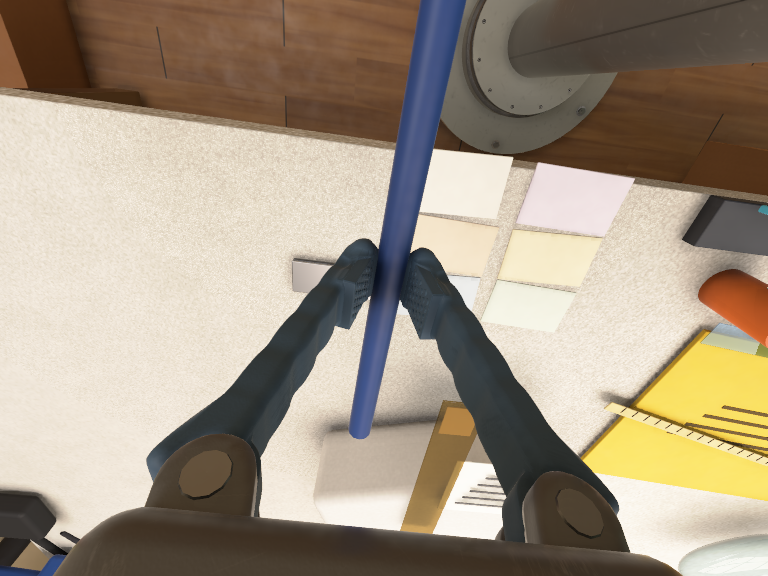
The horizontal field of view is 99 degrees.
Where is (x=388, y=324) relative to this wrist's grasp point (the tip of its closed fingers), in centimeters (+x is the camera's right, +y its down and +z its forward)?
(0.0, 2.9, 0.2)

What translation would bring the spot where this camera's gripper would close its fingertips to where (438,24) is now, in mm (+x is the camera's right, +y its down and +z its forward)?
(16, -81, -64)

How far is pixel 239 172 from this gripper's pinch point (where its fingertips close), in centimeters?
31.0

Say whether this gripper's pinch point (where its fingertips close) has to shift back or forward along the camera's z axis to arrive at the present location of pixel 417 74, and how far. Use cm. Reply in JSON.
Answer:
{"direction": "back", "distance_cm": 5.6}

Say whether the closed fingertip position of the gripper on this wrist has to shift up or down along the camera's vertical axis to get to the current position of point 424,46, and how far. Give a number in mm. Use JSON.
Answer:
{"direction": "up", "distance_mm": 76}

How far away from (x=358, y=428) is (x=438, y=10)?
222mm

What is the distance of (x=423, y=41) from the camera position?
0.116m

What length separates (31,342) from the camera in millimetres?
546

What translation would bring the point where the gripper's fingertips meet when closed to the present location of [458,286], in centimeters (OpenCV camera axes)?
(10.4, 0.7, 29.3)

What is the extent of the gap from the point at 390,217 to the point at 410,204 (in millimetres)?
11

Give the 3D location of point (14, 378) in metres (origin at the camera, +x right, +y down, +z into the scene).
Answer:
(-0.668, 0.164, 0.592)

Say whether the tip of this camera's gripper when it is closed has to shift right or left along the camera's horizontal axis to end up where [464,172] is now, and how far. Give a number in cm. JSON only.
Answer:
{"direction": "right", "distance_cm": 9.2}

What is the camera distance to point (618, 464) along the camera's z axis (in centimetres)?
67.1

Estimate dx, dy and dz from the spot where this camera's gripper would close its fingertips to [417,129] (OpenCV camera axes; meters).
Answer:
(0.010, -0.053, -0.048)

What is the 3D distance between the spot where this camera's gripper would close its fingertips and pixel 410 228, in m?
0.033

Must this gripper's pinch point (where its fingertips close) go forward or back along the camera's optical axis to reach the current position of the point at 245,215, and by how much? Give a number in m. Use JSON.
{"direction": "forward", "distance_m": 0.247}

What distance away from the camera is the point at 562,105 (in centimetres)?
93.5

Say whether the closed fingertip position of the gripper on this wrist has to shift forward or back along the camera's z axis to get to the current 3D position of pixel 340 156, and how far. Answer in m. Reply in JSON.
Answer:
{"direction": "forward", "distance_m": 0.207}

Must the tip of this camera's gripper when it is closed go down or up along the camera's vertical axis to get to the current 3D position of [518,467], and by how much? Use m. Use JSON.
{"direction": "down", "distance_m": 0.057}
